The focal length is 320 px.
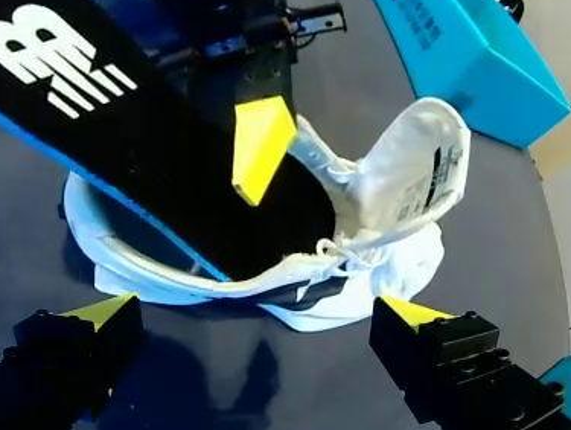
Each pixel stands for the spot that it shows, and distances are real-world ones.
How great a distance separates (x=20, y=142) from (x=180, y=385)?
249 millimetres

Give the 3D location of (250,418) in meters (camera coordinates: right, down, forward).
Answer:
(-0.023, 0.155, 0.207)

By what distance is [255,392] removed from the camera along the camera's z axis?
216 mm

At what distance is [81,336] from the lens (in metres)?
0.066

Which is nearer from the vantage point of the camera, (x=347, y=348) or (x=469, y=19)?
(x=347, y=348)

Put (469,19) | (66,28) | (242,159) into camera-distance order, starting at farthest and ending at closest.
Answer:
(469,19) > (242,159) > (66,28)

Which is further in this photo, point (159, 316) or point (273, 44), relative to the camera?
point (159, 316)

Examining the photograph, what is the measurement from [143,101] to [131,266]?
0.300ft

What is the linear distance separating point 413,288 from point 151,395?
0.214 metres

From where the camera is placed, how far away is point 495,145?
1.506 feet

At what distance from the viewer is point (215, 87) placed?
0.502 ft

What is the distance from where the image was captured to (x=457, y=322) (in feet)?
0.274

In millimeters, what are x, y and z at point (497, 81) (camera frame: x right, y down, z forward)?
(290, -168, 335)

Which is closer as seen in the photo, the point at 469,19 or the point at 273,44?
the point at 273,44

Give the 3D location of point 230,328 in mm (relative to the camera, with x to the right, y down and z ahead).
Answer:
(-40, 86, 229)

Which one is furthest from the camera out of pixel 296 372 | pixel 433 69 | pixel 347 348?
pixel 433 69

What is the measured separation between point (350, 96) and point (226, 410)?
1.155ft

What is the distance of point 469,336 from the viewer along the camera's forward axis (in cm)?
7.4

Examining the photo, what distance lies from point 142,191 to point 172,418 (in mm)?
189

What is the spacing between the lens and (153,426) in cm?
18.1

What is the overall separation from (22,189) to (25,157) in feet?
0.104

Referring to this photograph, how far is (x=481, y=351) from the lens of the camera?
0.242ft

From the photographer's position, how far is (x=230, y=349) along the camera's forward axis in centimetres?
22.2
